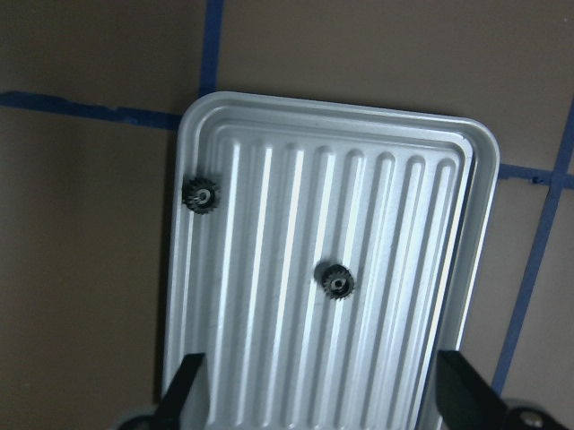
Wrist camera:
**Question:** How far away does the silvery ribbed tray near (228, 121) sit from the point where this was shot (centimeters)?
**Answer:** The z-distance from the camera to the silvery ribbed tray near (228, 121) is 25.7 centimeters.

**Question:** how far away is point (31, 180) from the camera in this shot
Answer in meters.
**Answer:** Point (31, 180) has a depth from the camera of 0.261 meters.

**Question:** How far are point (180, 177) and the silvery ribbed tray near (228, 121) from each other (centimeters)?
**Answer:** A string stretched from point (180, 177) to the silvery ribbed tray near (228, 121) would measure 4.5 centimeters.

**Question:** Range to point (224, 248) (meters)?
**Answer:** In this image, the depth of point (224, 248) is roughly 0.277 meters.

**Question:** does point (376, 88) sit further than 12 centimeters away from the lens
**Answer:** yes

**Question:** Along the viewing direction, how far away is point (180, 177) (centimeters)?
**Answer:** In camera coordinates, point (180, 177) has a depth of 25.2 centimeters.

